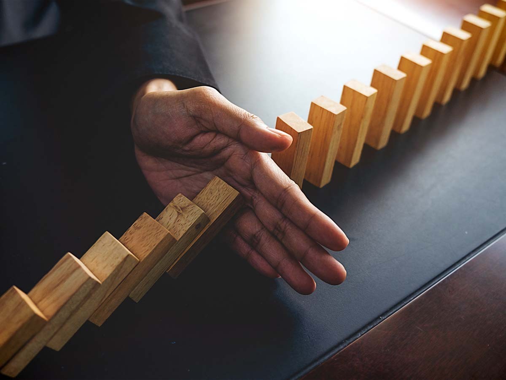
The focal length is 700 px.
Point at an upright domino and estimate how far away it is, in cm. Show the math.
Position in the image: (354, 120)
Edges: (348, 167), (361, 83)
Apparent size = sqrt((361 - 348)^2 + (167 - 83)^2) = 85 px
Actual size: about 6.3 cm
Distance from the camera = focal length * actual size / apparent size = 700 * 6.3 / 85 = 51.9 cm
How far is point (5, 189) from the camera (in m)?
0.483
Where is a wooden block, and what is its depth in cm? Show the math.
Position in the image: (108, 274)
Edges: (58, 349), (121, 243)
Apparent size = sqrt((121 - 58)^2 + (349 - 243)^2) = 123 px
Actual size: about 7.1 cm
Distance from the camera = focal length * actual size / apparent size = 700 * 7.1 / 123 = 40.4 cm
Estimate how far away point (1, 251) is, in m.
0.442
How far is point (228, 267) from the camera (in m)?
0.445
